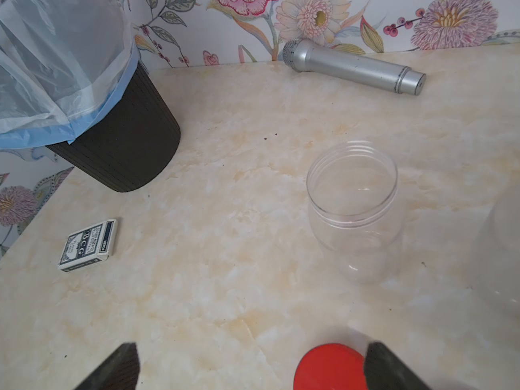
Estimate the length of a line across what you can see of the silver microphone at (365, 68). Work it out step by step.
Actual size ≈ 22.8 cm
Edge pixels: (282, 51), (424, 81)
Size in the image = √((424 - 282)² + (81 - 51)²) = 145 px
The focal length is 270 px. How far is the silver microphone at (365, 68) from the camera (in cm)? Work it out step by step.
Depth = focal length × actual size / size in the image = 270 × 22.8 / 145 = 42.5 cm
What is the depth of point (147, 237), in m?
0.429
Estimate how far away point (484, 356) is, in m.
0.211
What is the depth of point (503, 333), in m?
0.213
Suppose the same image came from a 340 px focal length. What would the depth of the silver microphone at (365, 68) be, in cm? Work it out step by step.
Depth = focal length × actual size / size in the image = 340 × 22.8 / 145 = 53.5 cm
